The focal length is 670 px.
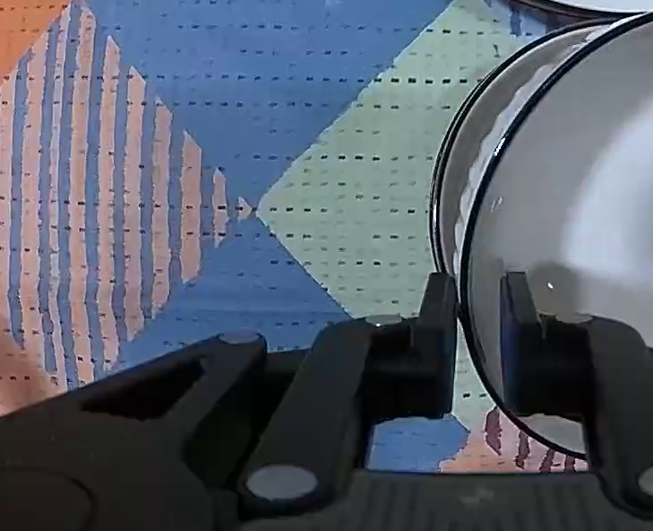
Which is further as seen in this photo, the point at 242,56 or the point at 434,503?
the point at 242,56

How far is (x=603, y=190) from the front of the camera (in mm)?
170

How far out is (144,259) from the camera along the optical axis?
270 mm

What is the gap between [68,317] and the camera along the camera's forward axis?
0.901 ft

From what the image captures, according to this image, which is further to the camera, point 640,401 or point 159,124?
point 159,124

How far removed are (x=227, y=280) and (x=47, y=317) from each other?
0.09m

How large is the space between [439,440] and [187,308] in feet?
0.38

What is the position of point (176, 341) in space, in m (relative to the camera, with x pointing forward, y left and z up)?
(0.273, 0.063, -0.033)

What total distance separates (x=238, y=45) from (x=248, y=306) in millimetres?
104

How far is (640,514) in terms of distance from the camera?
0.193 feet

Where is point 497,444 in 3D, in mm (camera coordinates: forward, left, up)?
(270, -68, -77)

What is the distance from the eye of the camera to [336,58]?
0.841ft

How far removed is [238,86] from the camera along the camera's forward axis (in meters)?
0.26

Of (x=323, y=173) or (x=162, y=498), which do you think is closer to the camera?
(x=162, y=498)

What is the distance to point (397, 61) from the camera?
255mm

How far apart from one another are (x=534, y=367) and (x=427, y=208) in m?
0.17

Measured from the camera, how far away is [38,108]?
0.27 m
